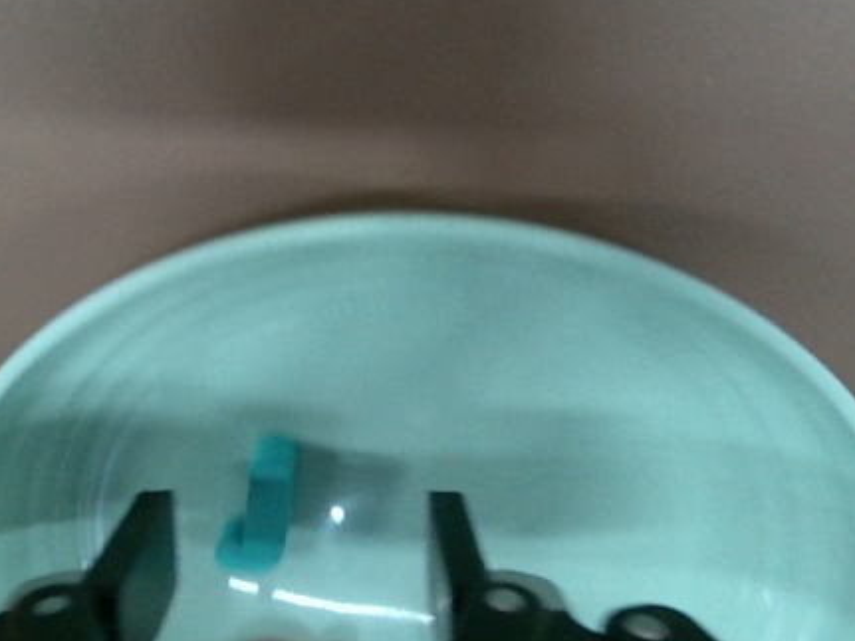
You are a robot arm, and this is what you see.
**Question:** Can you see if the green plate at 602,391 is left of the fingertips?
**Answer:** Nope.

